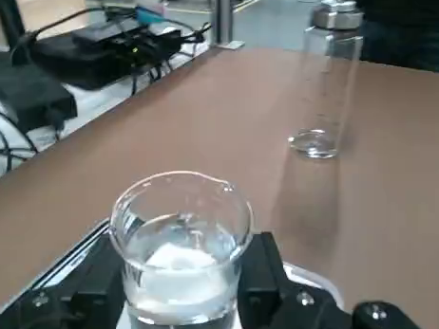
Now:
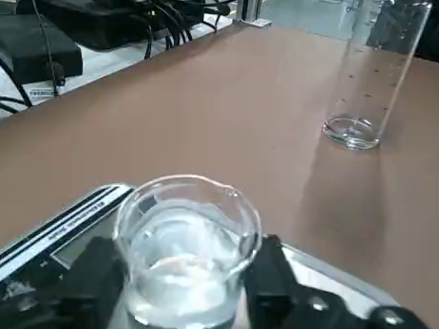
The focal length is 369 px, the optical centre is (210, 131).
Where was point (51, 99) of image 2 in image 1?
[54, 144]
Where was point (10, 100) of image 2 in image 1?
[19, 150]
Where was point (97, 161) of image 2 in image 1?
[100, 196]
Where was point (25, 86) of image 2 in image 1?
[30, 134]
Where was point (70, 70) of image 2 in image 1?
[67, 115]
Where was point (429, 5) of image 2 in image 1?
[359, 37]
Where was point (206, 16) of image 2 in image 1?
[183, 46]
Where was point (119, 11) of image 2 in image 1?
[104, 54]
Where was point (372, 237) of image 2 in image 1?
[329, 235]
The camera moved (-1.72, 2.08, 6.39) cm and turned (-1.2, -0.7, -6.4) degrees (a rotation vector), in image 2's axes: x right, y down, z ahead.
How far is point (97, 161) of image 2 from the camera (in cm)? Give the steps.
Match in image 1: (100, 196)
Lens distortion: small
With the camera's turn undone = (100, 196) rotated by (1.2, 0.7, 6.4) degrees = (99, 176)
Disparity in y = 176 − 161 = 15 px
Pixels from centre = 176 − 131 = 45 px
Depth = (focal length × move down − pixels from centre × move ahead) / disparity = (369 × 2.08 − 45 × 6.39) / 15 = (767.52 − 287.55) / 15 = 479.97 / 15 = 32.0 cm
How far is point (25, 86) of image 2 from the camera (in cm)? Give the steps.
Match in image 1: (30, 134)
Lens distortion: small
With the camera's turn undone = (30, 134) rotated by (1.2, 0.7, 6.4) degrees = (37, 107)
Disparity in y = 107 − 86 = 21 px
Pixels from centre = 107 − 131 = -24 px
Depth = (focal length × move down − pixels from centre × move ahead) / disparity = (369 × 2.08 − (-24) × 6.39) / 21 = (767.52 − (-153.36)) / 21 = 920.88 / 21 = 43.9 cm
